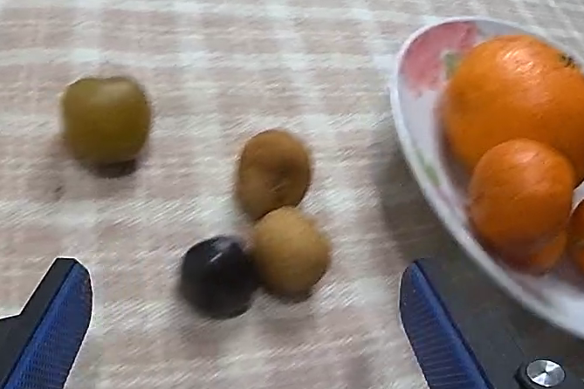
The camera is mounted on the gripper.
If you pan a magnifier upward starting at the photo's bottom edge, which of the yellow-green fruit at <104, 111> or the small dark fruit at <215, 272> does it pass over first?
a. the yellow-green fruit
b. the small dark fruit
b. the small dark fruit
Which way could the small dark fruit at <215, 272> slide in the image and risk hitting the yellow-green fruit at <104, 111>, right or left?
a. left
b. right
a. left
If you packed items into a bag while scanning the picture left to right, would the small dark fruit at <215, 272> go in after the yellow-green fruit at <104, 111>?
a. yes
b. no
a. yes
